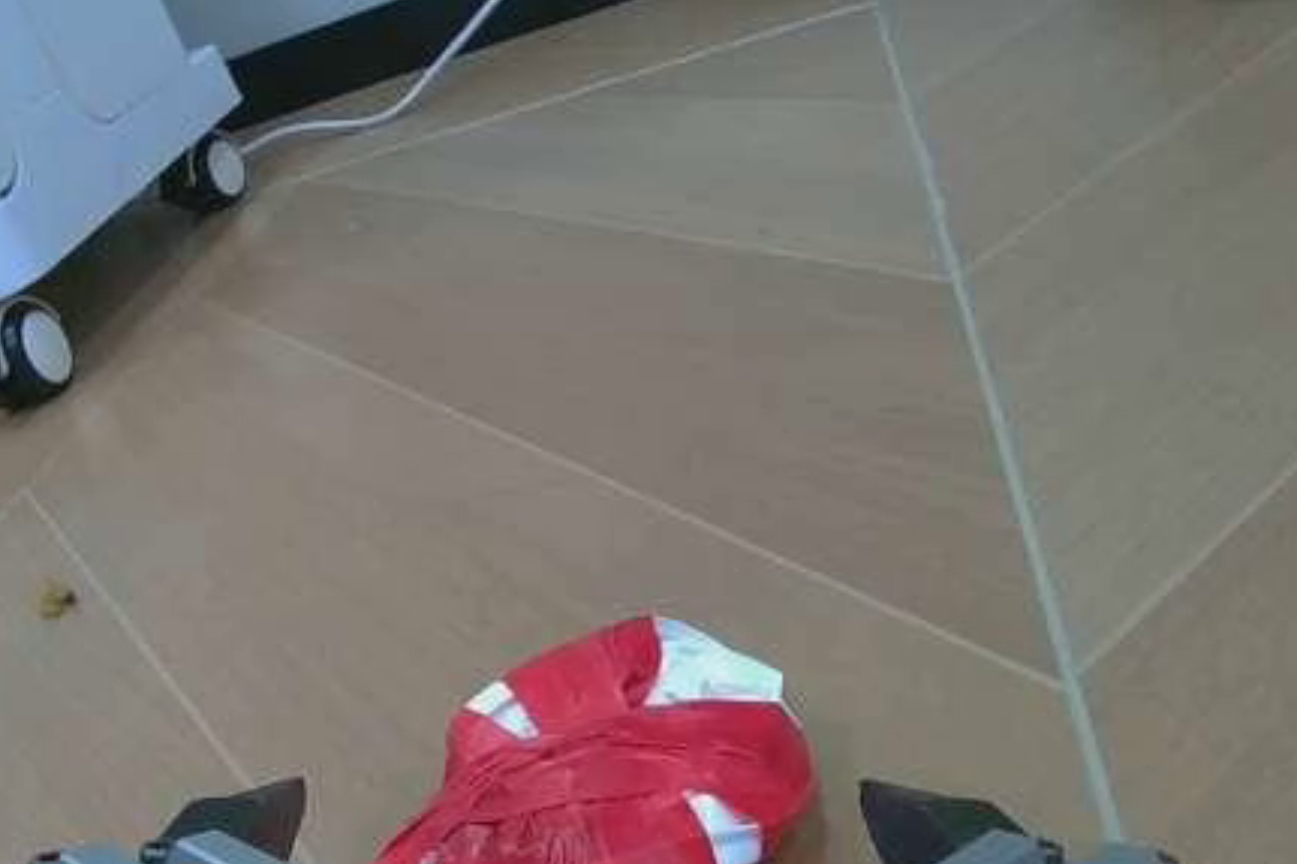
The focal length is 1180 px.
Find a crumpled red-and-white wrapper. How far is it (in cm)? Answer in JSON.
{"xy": [603, 778], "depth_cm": 22.3}
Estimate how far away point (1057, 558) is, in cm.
27.8
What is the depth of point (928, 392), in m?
0.353
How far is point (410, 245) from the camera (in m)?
0.636
